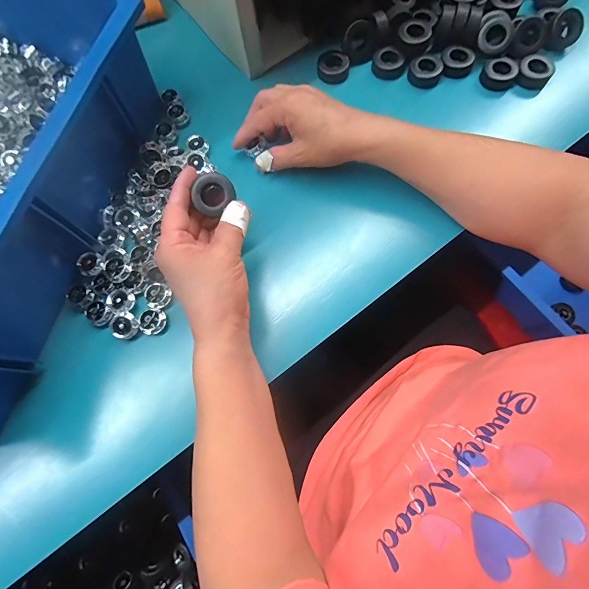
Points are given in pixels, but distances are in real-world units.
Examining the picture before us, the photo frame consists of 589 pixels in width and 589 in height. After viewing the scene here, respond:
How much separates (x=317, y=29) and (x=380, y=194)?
250 millimetres

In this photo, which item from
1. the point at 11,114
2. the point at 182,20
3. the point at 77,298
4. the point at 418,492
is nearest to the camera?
the point at 418,492

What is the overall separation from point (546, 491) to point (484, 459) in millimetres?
46

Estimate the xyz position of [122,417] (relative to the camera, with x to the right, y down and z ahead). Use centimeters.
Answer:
(-22.5, 16.1, 44.9)

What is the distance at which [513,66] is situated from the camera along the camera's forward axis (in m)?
0.386

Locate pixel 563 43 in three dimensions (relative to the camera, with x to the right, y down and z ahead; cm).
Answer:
(31.5, -29.4, 40.1)

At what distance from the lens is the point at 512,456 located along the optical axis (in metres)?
0.216

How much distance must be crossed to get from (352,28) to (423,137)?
20.6 cm

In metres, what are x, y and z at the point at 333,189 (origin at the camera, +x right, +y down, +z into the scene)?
(0.040, -0.108, 0.353)

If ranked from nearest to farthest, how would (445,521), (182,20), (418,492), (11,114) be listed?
(445,521) → (418,492) → (11,114) → (182,20)

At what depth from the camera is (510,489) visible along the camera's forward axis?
199mm

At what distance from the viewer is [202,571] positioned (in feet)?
0.779

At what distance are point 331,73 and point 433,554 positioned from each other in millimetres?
466

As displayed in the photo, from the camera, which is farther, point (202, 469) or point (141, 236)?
point (141, 236)

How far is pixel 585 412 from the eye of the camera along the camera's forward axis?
0.679ft

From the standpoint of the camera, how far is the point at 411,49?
39.9cm

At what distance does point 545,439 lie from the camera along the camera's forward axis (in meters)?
0.210

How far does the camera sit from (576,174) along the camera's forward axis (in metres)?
0.279

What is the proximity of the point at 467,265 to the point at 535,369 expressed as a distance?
1.125 feet

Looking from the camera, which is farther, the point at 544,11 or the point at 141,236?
the point at 544,11

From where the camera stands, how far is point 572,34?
0.394m

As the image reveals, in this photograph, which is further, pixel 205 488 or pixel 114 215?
pixel 114 215

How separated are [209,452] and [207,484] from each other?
0.87 inches
